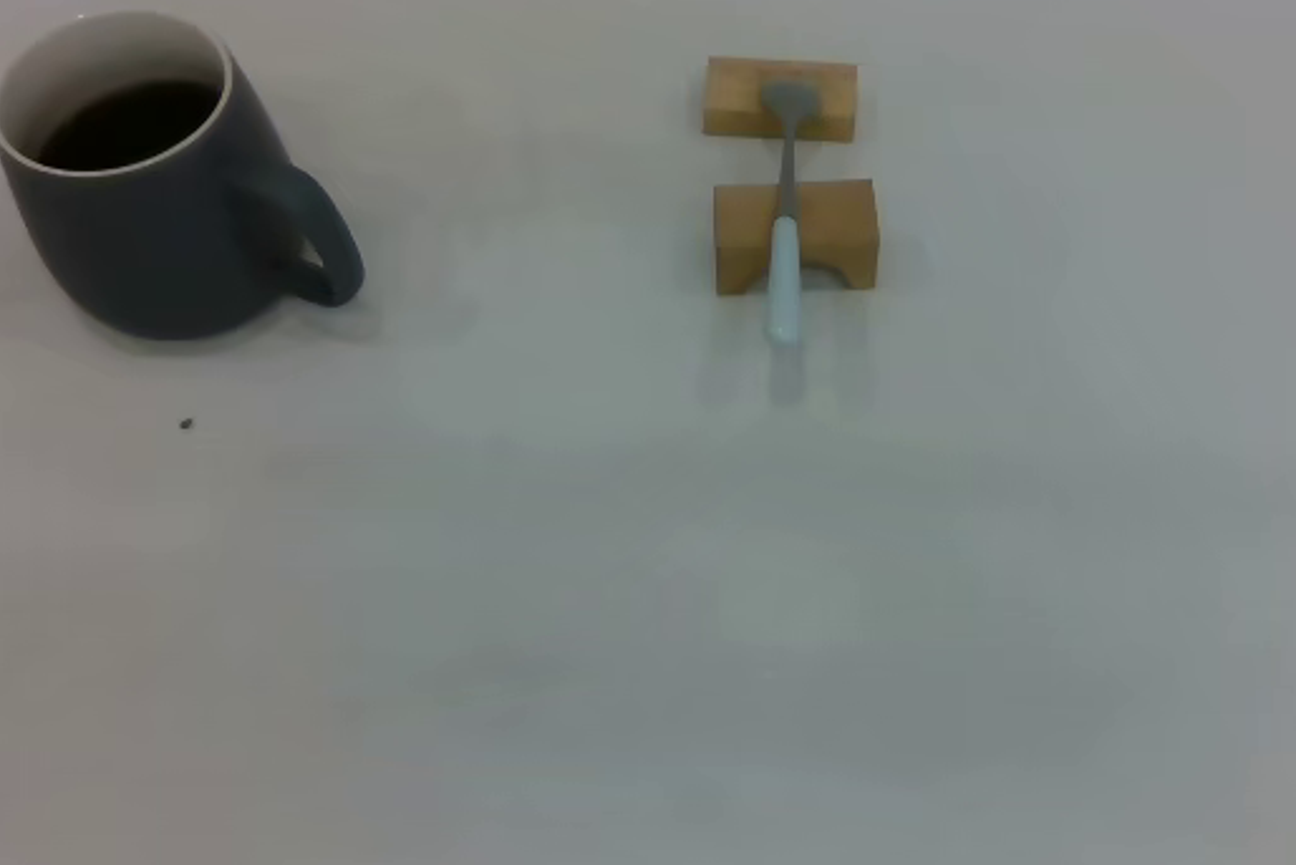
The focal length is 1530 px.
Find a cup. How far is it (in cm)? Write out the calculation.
Position in the image: (144, 225)
Edges: (48, 270), (269, 119)
Size in pixels = √((269 - 48)² + (270 - 119)²) = 268 px
Actual size ≈ 9.5 cm
Depth = focal length × actual size / size in pixels = 1530 × 9.5 / 268 = 54.2 cm
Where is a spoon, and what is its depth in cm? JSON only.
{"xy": [785, 261], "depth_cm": 55.6}
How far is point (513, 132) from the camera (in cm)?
62.2
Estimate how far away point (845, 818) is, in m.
0.491
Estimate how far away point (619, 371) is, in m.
0.569
